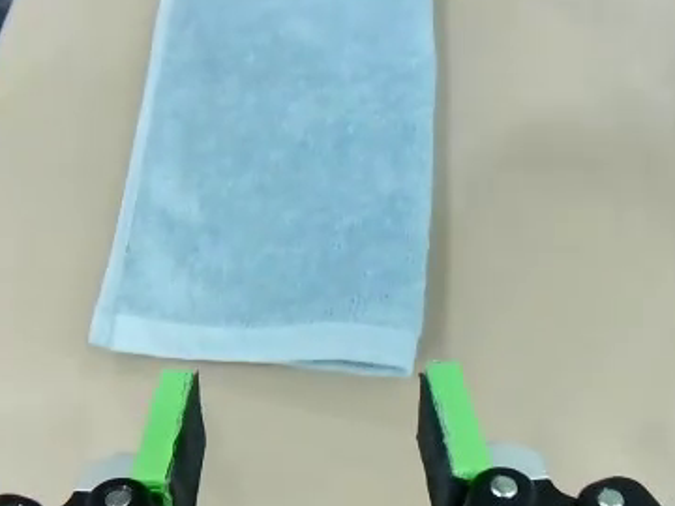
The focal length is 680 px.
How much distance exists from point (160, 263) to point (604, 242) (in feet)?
0.799

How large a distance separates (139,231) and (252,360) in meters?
0.096

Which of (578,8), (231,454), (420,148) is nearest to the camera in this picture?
(231,454)

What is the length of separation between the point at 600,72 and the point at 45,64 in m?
0.358

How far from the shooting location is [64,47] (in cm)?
40.8

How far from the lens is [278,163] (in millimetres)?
375

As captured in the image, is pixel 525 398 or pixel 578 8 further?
pixel 578 8

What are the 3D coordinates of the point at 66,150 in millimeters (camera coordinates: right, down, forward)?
(-161, -60, 380)

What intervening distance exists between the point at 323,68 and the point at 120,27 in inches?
5.49

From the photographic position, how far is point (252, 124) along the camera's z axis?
1.259ft

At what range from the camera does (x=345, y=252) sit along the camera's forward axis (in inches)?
14.02

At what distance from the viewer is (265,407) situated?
0.328 meters

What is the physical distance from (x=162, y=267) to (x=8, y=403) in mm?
112

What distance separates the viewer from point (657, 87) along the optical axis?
0.398m

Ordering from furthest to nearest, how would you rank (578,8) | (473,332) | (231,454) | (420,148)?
(578,8), (420,148), (473,332), (231,454)

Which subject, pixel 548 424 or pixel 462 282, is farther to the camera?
pixel 462 282

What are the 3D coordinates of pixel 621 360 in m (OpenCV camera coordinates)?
(0.150, 0.058, 0.336)

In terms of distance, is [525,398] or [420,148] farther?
[420,148]

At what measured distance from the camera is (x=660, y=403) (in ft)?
1.073

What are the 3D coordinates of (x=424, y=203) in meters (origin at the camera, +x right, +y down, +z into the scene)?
(0.047, -0.027, 0.367)

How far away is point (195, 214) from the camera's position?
0.364 meters

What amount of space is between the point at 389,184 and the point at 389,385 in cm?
10.9

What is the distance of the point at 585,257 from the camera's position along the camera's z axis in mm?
357
